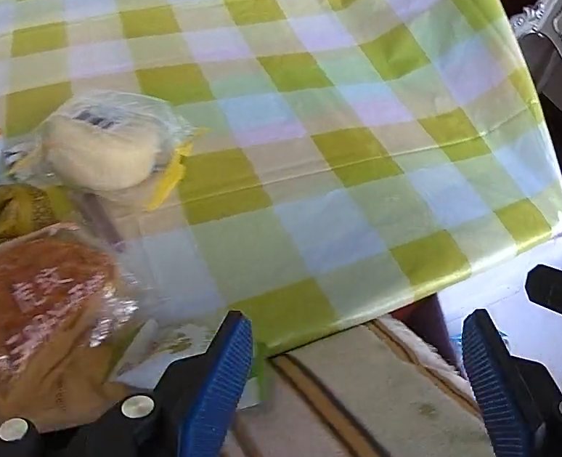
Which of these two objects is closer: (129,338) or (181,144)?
(129,338)

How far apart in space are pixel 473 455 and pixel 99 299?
17.3 cm

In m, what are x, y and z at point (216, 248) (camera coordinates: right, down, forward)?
(-0.038, 0.012, 0.260)

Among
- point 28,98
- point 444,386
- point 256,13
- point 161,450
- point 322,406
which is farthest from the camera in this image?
point 256,13

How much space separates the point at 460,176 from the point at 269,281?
19.7 cm

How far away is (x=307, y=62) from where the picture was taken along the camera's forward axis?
1.318 feet

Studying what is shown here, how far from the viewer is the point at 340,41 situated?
428 mm

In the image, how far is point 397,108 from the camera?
38.8 cm

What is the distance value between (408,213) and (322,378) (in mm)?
152

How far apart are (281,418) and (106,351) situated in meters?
0.09

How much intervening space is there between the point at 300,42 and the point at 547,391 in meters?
0.41

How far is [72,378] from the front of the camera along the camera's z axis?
0.18m

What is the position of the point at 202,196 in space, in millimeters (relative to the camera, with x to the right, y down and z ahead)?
(-50, -20, 282)

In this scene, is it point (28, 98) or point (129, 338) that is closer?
point (129, 338)

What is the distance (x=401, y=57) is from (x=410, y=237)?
220 millimetres

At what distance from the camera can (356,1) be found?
44.2 centimetres

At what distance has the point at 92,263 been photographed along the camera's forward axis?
186 mm

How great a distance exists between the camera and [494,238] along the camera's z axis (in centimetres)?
31.3

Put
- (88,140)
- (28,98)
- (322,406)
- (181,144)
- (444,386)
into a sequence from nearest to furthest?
(322,406) → (444,386) → (88,140) → (181,144) → (28,98)

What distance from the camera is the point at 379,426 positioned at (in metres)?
0.17

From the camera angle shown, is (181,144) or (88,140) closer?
(88,140)

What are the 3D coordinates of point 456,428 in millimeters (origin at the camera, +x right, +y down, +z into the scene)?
(73, 89, 172)

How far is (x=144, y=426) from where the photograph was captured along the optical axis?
0.07 m
